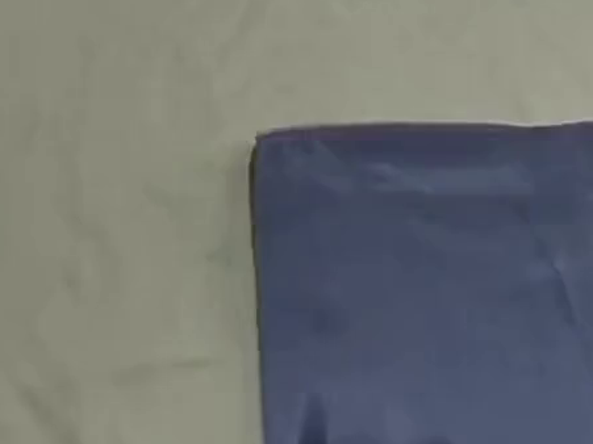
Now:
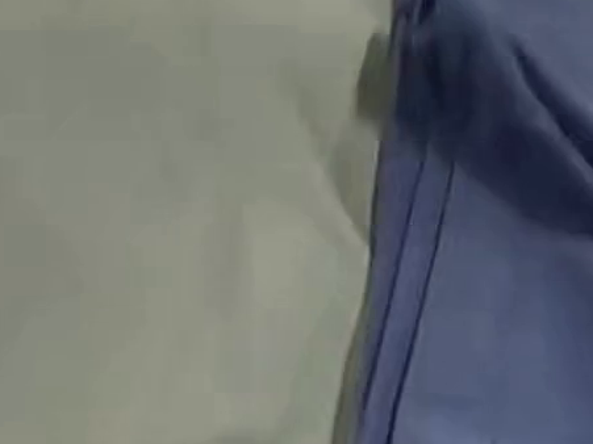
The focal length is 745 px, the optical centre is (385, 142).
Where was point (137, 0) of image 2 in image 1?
out of view
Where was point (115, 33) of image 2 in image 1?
out of view
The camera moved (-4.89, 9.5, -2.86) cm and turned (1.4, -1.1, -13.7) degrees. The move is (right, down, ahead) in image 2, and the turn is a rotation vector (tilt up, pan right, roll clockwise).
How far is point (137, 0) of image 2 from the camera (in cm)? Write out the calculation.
Match in image 1: out of view, so can't triangulate
Depth by eye ≈ 22.2 cm
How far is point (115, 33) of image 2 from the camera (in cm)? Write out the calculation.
Match in image 1: out of view, so can't triangulate
Depth by eye ≈ 20.8 cm
